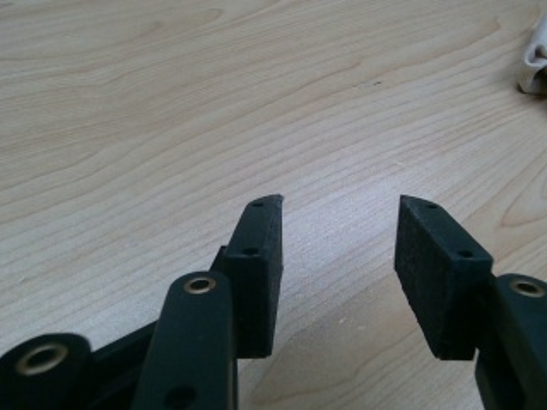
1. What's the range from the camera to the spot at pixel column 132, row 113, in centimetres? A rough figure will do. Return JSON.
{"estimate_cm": 20}
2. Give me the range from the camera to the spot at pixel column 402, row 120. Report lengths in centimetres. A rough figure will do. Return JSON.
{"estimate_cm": 20}
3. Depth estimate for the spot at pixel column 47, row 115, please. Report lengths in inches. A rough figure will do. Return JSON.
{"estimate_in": 8}
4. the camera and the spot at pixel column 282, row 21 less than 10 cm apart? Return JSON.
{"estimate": false}
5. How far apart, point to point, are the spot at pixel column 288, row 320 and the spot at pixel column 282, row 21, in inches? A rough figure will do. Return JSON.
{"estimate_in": 8}
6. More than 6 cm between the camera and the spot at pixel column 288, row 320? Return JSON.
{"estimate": true}
